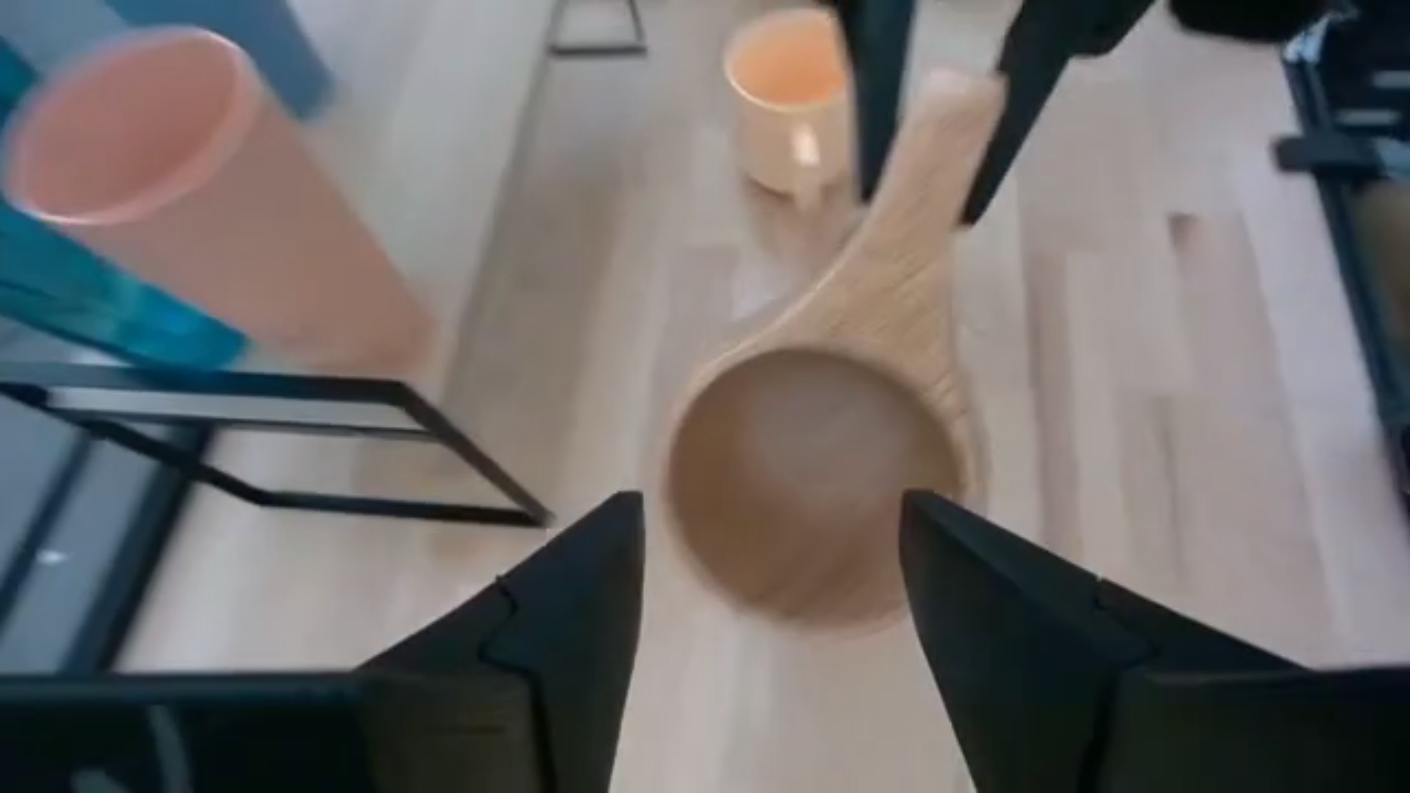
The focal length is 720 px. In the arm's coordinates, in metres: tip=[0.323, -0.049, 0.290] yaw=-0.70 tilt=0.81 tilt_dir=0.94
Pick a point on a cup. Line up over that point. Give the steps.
Cup: at (159, 157)
Where the gripper would land: (775, 688)
Error right in the picture ≈ -0.205 m
Error up in the picture ≈ 0.152 m
Picture right, in the arm's axes = (cos(yaw), sin(yaw)) = (cos(-0.70), sin(-0.70)) = (0.765, -0.644)
Picture up, in the arm's axes = (-sin(yaw), cos(yaw)) = (0.644, 0.765)
Move = error right × picture right + error up × picture up = -0.205 × (0.765, -0.644) + 0.152 × (0.644, 0.765) = (-0.059, 0.248) m
New position = tip + move = (0.323, -0.049) + (-0.059, 0.248) = (0.264, 0.199) m
Distance to move = √((-0.059)² + 0.248²) = 0.255 m
Already lined up (within 0.02 m)? 0.255 ≥ 0.02, so no
